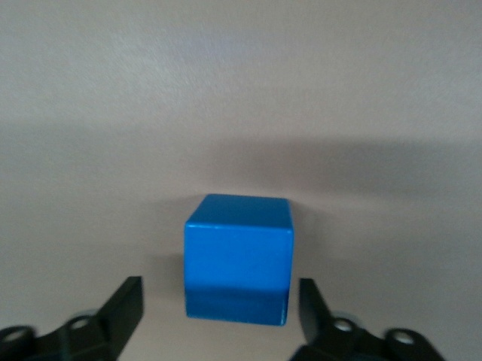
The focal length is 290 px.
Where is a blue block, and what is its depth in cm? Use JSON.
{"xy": [238, 236], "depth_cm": 12.8}
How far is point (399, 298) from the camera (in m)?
0.181
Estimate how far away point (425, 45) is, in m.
0.147
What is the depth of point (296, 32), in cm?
15.1
